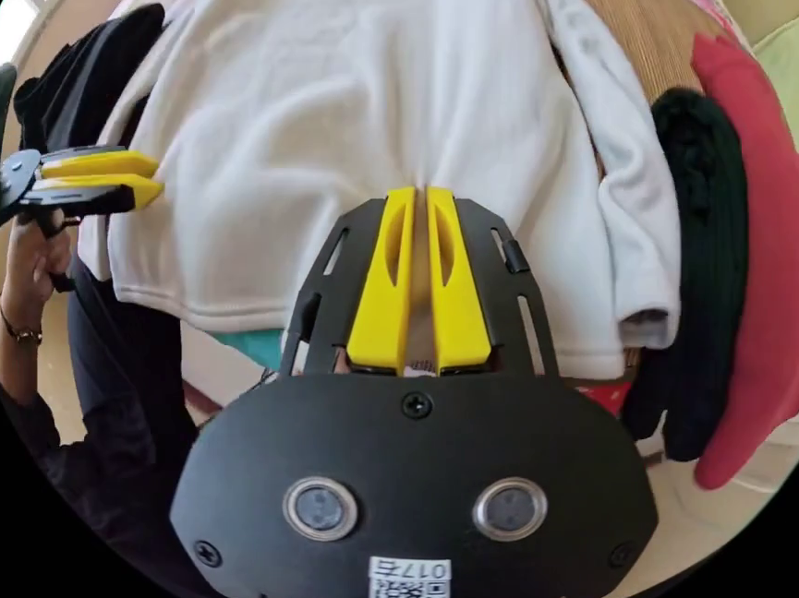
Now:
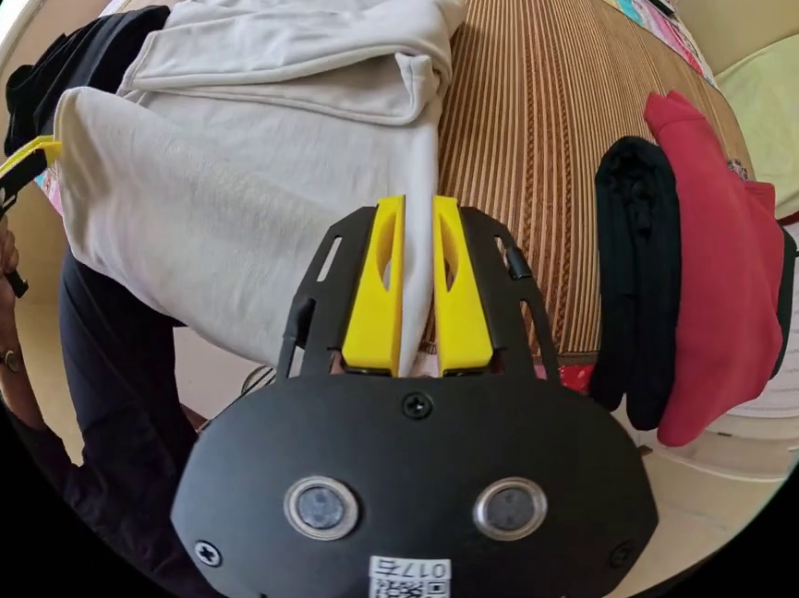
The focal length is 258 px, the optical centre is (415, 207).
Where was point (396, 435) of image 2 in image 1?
on the gripper
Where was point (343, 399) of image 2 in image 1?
on the gripper
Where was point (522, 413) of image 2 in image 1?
on the gripper
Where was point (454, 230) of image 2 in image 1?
moved
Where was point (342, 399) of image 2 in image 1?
on the gripper
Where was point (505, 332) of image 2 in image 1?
on the gripper
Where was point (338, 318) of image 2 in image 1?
on the gripper
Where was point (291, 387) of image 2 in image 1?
on the gripper
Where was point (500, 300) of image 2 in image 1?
on the gripper
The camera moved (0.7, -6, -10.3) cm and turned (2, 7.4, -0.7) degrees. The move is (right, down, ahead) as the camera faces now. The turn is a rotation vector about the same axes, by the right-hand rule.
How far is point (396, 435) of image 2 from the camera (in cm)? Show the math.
Match in image 1: it moves with the camera, so can't triangulate
Depth ≈ 3.9 cm
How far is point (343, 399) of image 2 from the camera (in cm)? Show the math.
Match in image 1: it moves with the camera, so can't triangulate
Depth ≈ 4.4 cm
